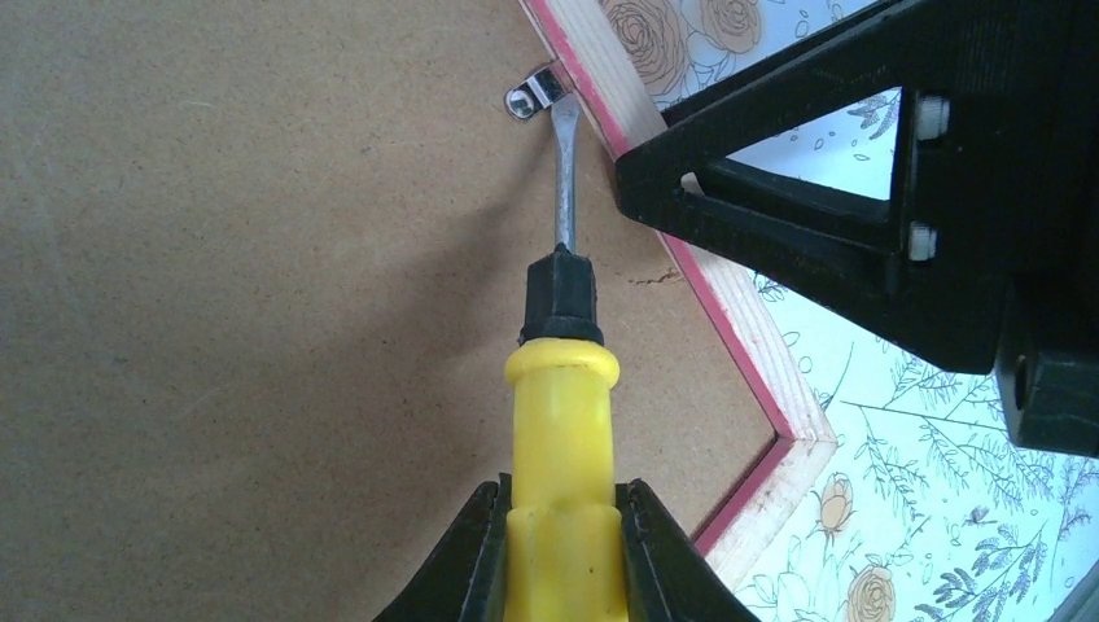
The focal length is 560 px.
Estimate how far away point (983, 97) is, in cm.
7.8
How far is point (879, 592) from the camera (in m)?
0.193
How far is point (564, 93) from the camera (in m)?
0.131
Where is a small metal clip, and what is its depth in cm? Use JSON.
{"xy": [539, 91], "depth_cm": 12.7}
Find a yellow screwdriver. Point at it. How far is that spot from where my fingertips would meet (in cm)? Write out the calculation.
Where the fingertips would meet: at (562, 512), depth ≈ 9.5 cm
Yellow screwdriver: at (566, 577), depth ≈ 7.1 cm
Forward = object depth - fingertip depth = 7.1 - 9.5 = -2.4 cm
Right of the fingertips ≈ 0.0 cm
Down from the fingertips ≈ -0.1 cm
Straight-line distance = √(forward² + right² + down²) = √((-2.4)² + 0.0² + (-0.1)²) = 2.4 cm
